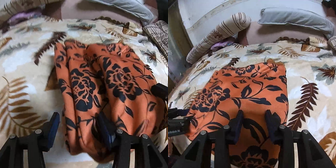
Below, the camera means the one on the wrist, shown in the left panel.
(1) Determine the additional camera distance of the leaf-patterned blanket @ (9, 84) over pixel (132, 113).
Solution: 62 millimeters
(2) I want the one farther from the camera, pixel (148, 94) or pixel (123, 28).
Solution: pixel (123, 28)
(3) So how far away from us is pixel (102, 158) in this picture?
Solution: 67 millimeters
(4) I'm trying to figure out if pixel (10, 62) or pixel (112, 71) is closer to the camera. Which?
Solution: pixel (112, 71)
(5) Find the distance between the orange garment @ (102, 84) and the camera.
Solution: 141 millimeters
(6) Report the point-to-point distance between the leaf-patterned blanket @ (9, 84) and pixel (132, 113).
Solution: 262 millimeters
